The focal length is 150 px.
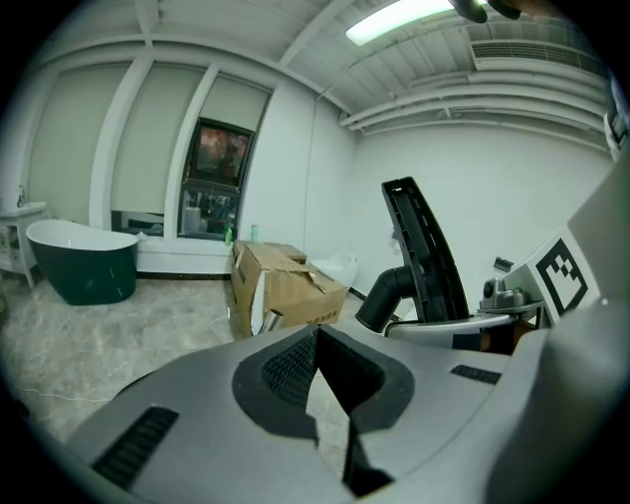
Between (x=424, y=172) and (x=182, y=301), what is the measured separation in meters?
2.87

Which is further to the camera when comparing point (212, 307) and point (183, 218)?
point (183, 218)

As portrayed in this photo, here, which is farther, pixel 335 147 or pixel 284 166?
pixel 335 147

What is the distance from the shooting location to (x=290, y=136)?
158.3cm

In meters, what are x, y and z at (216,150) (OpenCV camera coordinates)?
(-1.176, -1.204, 1.390)

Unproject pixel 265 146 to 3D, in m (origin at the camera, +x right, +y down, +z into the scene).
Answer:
(-0.582, -1.226, 1.482)

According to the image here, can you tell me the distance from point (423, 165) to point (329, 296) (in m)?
1.79

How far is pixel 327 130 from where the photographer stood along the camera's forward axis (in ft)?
5.90

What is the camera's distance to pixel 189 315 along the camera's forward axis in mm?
1005

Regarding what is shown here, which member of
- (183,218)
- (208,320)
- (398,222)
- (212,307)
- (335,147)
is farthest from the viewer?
(335,147)

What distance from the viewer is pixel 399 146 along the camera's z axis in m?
1.58

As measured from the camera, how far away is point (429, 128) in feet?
4.06

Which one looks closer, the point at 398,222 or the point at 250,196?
the point at 398,222

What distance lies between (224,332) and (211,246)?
1.05 meters

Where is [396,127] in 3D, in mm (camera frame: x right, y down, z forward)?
(1110, -1698, 1530)

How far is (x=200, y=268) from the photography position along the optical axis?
1.51 metres

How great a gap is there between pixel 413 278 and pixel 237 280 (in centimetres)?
122.4

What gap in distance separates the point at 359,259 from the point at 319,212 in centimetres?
88.9

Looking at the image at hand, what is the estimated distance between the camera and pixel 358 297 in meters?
2.02

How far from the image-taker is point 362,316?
0.505 feet

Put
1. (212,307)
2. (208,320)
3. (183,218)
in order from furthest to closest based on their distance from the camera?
(183,218) > (212,307) > (208,320)

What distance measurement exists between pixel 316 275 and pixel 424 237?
1251 mm

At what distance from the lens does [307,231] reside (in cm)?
210.9
